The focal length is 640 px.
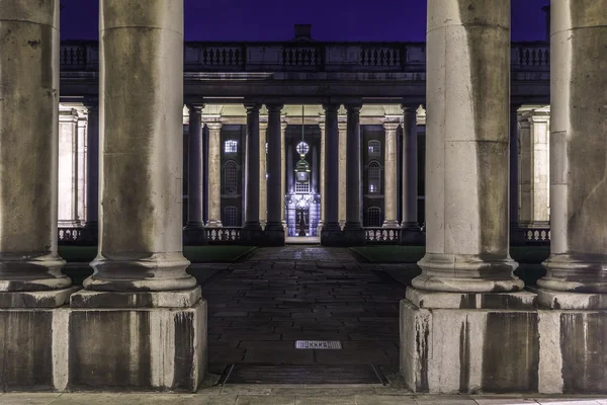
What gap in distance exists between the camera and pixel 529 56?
46.7m

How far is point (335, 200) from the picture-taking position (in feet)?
148

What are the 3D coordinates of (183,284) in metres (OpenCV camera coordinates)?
(-1.71, 1.16, 9.10)

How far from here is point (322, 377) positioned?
9711 millimetres

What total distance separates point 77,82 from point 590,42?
137 ft

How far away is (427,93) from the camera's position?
9.64 meters

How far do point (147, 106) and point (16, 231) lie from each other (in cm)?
256

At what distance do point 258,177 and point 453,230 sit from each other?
36939mm

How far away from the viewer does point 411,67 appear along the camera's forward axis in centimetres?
4662

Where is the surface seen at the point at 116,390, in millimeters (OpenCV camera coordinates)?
(-2523, 2537, 8633)

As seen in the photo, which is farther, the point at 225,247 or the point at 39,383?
the point at 225,247

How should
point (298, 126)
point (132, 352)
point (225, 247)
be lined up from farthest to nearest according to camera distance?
point (298, 126), point (225, 247), point (132, 352)

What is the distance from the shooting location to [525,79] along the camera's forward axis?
45.2 metres

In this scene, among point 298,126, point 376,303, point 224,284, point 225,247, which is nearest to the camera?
point 376,303

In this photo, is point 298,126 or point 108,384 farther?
point 298,126

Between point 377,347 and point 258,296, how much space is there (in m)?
7.74

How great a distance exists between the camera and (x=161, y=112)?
9.12 m

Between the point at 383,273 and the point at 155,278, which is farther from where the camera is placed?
the point at 383,273

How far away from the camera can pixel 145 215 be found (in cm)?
904

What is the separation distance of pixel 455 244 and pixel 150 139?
460 cm

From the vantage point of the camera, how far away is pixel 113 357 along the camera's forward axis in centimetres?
864

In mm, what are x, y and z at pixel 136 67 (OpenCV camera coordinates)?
(-2366, -1908, 9023)

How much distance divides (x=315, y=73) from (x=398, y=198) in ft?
75.8
